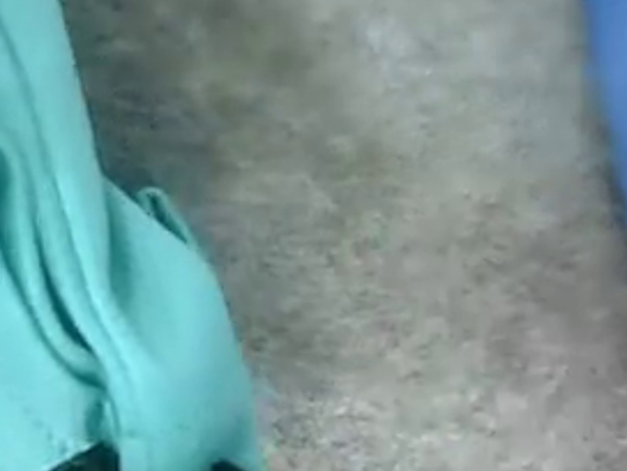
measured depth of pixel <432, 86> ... 14.0 cm.
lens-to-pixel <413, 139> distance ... 14.3 cm.
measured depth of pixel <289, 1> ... 13.6 cm.
